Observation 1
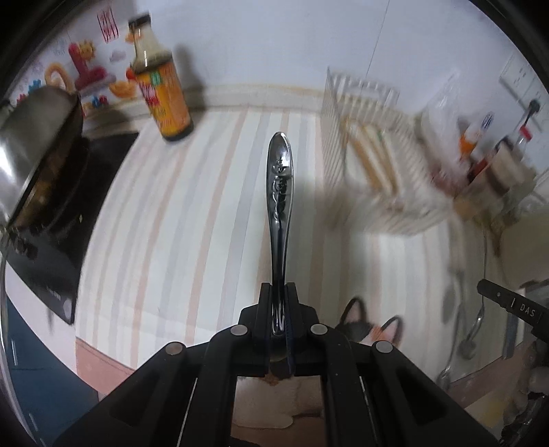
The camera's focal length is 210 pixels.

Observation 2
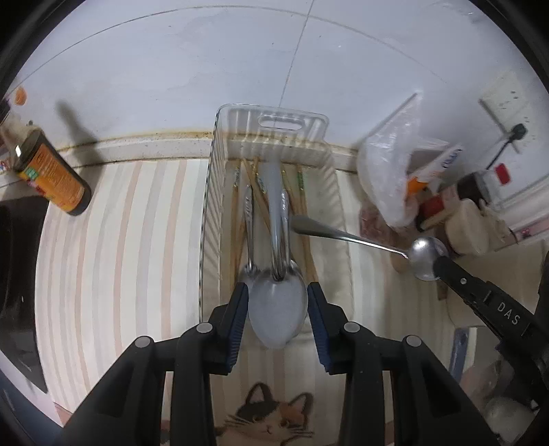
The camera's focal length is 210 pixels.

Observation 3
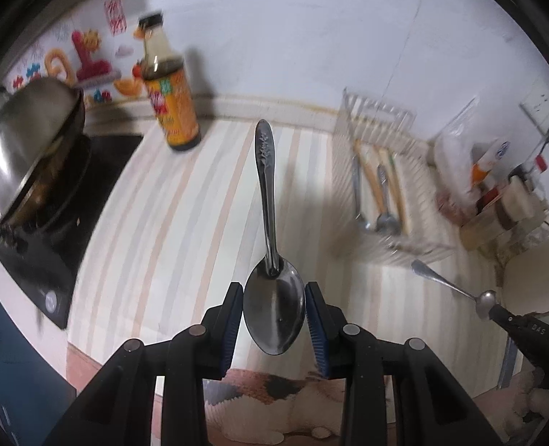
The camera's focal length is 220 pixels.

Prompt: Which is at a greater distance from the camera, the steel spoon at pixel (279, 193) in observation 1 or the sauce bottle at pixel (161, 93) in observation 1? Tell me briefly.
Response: the sauce bottle

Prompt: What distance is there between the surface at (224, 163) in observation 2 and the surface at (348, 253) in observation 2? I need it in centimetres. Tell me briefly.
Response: About 22.9 cm, straight-line.

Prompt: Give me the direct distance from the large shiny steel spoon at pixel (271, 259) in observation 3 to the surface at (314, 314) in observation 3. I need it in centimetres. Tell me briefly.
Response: About 4.0 cm, straight-line.

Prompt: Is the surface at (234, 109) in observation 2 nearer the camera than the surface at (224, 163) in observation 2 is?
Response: Yes.

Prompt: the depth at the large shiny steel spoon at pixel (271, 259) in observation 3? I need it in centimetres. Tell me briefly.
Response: Depth: 12.1 cm.

